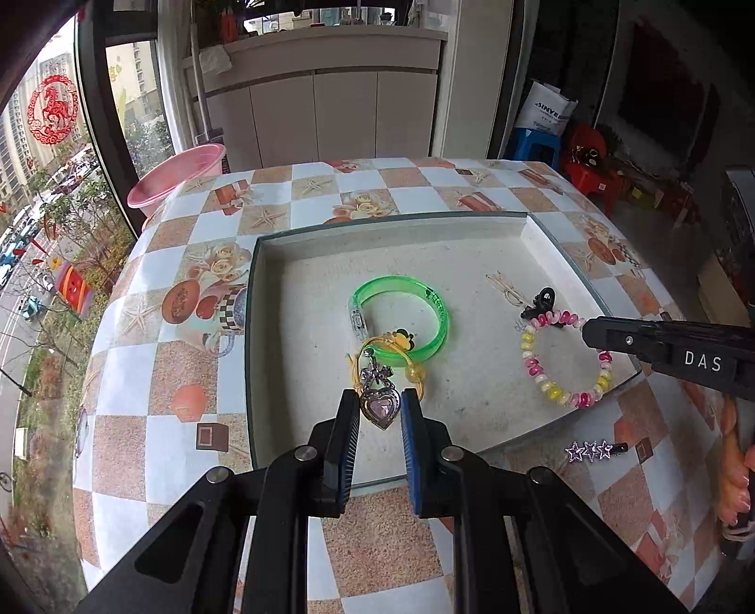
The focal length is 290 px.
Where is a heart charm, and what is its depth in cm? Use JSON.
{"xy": [378, 404], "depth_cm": 12.7}
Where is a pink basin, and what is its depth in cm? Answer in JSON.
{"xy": [200, 160], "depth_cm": 81.2}
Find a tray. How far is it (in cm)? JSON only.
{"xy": [307, 271], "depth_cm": 26.0}
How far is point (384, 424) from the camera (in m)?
0.124
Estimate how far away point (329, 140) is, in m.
1.217
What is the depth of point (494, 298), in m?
0.246
